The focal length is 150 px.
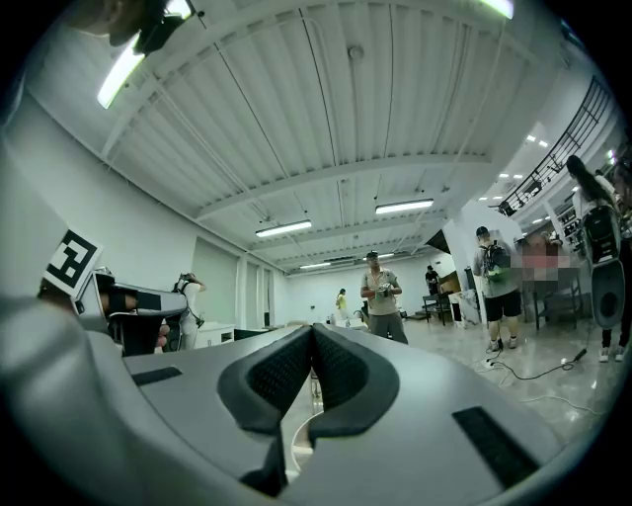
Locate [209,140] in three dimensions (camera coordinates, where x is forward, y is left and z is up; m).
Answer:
(1.296, 1.221, 1.281)

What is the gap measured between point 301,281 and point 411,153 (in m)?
4.988

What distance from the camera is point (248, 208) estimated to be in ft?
8.482

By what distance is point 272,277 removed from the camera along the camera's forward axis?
17.126 feet

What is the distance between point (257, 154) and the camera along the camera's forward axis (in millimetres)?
1633

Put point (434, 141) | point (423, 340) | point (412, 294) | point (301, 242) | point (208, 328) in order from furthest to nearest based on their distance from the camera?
1. point (412, 294)
2. point (301, 242)
3. point (423, 340)
4. point (208, 328)
5. point (434, 141)

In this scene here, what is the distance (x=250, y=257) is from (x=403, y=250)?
17.251 feet

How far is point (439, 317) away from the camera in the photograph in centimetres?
347.9

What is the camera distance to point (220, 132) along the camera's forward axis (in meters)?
1.251

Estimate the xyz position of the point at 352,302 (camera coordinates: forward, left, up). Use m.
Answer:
(5.043, -1.365, -1.900)

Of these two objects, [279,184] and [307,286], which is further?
[307,286]

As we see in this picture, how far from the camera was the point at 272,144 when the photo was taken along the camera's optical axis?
1.536 m

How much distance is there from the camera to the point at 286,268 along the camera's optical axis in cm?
554.1

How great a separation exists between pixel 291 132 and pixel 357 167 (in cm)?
96.2

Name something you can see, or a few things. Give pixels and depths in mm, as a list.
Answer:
- person (380, 295): 1859 mm

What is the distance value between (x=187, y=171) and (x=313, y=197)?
6.659 feet

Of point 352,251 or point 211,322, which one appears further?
point 352,251

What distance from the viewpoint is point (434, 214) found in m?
3.176
